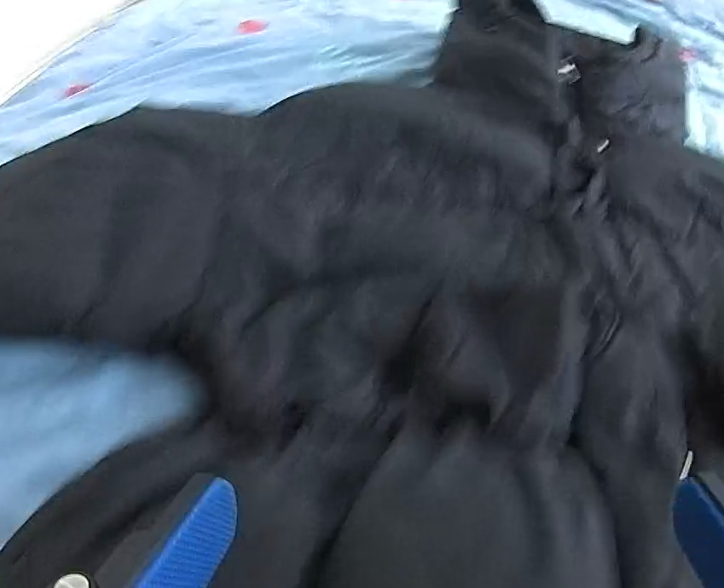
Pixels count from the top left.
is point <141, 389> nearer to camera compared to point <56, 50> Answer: Yes
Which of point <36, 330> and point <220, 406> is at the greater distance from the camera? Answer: Point <36, 330> is further.
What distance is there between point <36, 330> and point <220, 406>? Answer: About 0.144 m.
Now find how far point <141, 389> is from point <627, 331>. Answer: My estimate is 0.272 m.
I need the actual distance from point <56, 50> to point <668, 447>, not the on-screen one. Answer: Just about 1.278 m.
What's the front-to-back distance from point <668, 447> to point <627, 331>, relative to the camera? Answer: Roughly 0.052 m farther from the camera.
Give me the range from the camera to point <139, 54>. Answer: It's about 0.598 m away.
